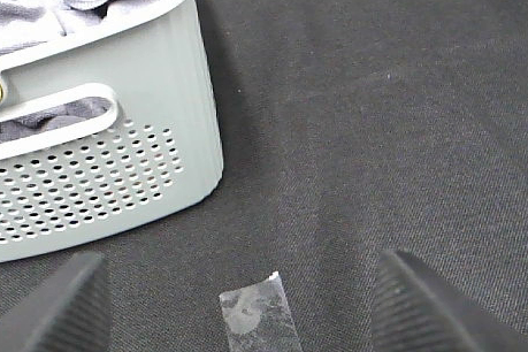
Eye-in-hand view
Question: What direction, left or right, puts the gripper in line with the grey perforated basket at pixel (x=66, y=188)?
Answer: Left

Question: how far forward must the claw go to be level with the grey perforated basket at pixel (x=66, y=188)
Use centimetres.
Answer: 23.9cm

